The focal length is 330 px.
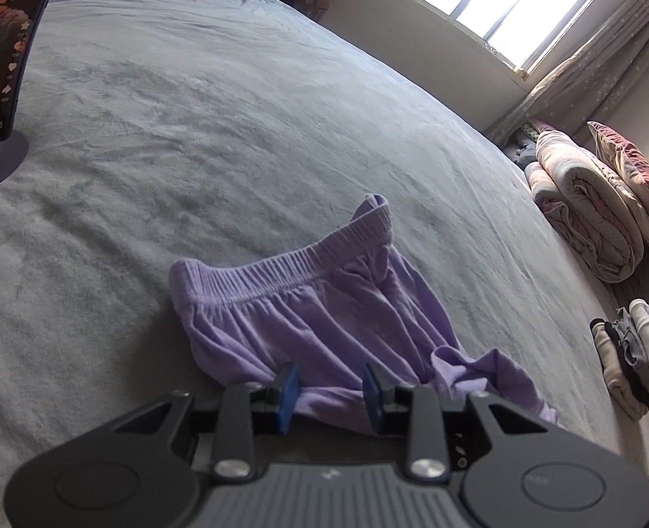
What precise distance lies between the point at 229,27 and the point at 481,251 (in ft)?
2.279

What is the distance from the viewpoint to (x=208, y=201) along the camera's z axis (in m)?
0.219

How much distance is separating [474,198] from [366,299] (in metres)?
0.456

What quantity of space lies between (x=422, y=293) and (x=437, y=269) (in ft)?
0.300

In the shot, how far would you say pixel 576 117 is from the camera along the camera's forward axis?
5.929 ft

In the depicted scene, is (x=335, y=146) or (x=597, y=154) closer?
(x=335, y=146)

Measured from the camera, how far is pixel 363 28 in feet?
6.686

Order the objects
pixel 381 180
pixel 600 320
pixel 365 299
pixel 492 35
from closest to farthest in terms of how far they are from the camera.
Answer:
pixel 365 299 → pixel 381 180 → pixel 600 320 → pixel 492 35

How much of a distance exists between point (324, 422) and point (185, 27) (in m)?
0.678

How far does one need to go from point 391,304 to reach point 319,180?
15.6 cm

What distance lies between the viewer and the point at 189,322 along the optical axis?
14.2 cm

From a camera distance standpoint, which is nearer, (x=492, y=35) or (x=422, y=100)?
(x=422, y=100)

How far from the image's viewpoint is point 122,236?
16.8cm

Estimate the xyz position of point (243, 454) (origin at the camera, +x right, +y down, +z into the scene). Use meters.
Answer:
(-0.018, 0.040, 0.062)

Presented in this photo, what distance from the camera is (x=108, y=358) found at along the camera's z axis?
4.94 inches

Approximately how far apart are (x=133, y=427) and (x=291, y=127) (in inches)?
13.79

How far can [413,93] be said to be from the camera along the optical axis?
3.563 feet

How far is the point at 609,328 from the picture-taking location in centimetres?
49.7

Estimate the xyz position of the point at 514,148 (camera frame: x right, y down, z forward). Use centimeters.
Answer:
(127.3, -81.0, 191.5)

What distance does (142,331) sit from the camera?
14.3cm

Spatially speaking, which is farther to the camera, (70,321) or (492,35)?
(492,35)

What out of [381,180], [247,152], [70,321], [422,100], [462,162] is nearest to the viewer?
[70,321]

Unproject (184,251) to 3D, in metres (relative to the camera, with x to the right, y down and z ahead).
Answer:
(-0.082, -0.008, 0.185)
